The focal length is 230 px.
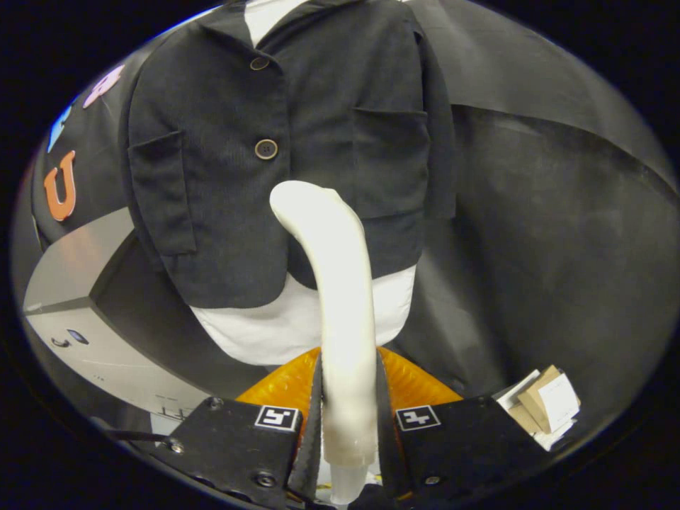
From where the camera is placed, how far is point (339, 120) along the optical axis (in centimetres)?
18.8

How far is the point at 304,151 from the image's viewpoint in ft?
0.650

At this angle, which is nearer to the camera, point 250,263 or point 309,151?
point 309,151

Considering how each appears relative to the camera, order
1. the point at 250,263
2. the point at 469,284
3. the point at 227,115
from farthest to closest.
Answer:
the point at 469,284, the point at 250,263, the point at 227,115

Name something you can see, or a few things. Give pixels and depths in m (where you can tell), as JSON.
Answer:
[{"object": "white shirt", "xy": [291, 326], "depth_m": 0.298}, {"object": "white garment steamer", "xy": [337, 283]}, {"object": "dark buttoned jacket", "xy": [291, 142], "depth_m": 0.189}, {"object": "grey box-like machine", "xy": [86, 312]}]

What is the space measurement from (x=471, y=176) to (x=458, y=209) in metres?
0.124

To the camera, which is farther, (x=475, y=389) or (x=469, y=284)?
(x=475, y=389)

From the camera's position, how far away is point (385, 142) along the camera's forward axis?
0.208 metres

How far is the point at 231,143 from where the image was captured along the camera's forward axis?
0.563ft

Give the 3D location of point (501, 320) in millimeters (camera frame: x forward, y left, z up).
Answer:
(546, -494, -232)

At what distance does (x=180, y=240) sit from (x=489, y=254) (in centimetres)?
65.8

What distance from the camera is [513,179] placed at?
0.365 meters

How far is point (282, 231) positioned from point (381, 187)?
118 millimetres

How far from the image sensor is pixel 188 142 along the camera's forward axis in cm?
15.4

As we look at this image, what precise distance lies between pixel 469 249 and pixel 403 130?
1.679ft

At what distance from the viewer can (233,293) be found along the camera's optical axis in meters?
0.242

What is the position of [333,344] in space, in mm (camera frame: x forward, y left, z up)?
(111, 4, -53)

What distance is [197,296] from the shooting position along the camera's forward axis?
0.236 m
